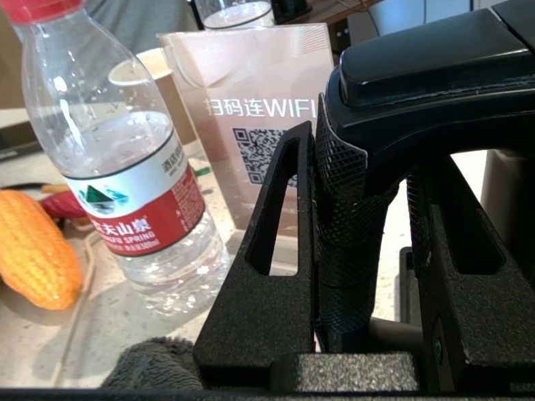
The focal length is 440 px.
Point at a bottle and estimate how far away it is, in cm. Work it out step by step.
Pixel: (106, 134)
Edges: (51, 162), (166, 111)
Apparent span = √((166 − 51)² + (162 − 111)²) = 126 px
True span ≈ 6.1 cm
Depth = focal length × true span / apparent span = 440 × 6.1 / 126 = 21.3 cm
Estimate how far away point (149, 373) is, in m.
0.189
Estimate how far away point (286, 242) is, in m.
0.312
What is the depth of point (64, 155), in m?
0.212
